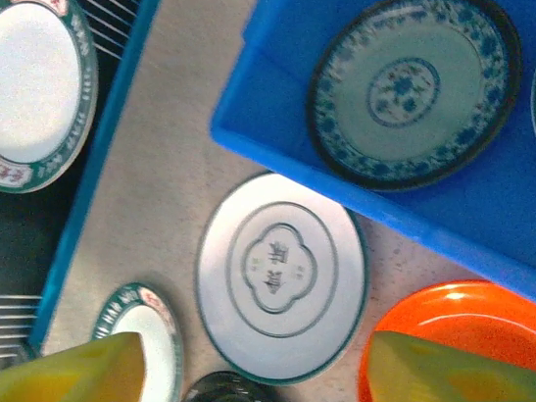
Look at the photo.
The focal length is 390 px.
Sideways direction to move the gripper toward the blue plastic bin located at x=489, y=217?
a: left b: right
b
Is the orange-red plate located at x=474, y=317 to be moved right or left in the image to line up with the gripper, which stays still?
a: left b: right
a
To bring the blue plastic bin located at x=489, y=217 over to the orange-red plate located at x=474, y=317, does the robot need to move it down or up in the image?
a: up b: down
b
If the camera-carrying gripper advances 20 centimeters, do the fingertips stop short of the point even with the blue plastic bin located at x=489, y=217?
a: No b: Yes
a
